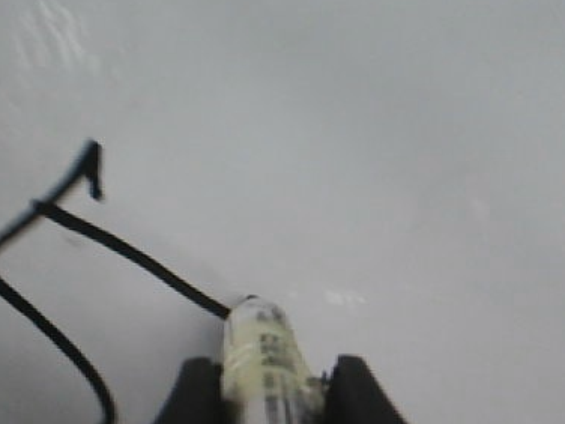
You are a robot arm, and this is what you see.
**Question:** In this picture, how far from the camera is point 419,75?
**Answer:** ~7.6 in

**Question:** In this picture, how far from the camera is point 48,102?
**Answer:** ~8.4 in

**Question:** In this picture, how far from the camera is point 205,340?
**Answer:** ~8.1 in

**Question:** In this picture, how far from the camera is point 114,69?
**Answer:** ~8.2 in

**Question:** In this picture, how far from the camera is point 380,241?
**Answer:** ~7.7 in

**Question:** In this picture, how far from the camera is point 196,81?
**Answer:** ~8.1 in

